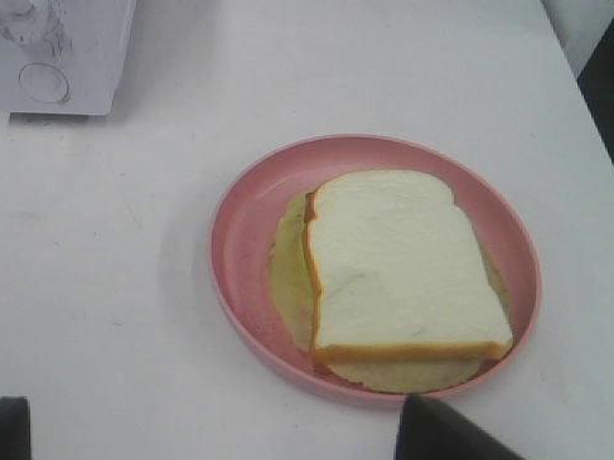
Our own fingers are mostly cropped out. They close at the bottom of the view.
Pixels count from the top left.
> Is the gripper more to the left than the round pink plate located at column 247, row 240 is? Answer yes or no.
Yes.
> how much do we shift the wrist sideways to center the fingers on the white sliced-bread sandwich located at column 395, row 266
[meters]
Right: 0.110 meters.
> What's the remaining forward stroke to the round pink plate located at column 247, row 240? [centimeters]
About 30.9 centimeters.
